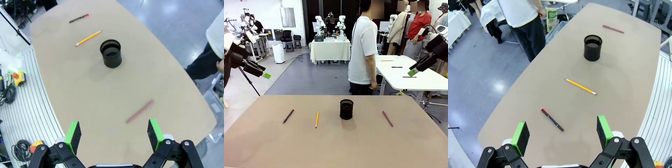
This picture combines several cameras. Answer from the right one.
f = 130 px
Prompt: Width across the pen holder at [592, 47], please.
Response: About 2.9 in across.

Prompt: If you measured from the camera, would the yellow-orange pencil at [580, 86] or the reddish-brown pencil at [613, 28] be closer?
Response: The yellow-orange pencil is nearer.

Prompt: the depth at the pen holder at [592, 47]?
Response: 20.3 in, roughly.

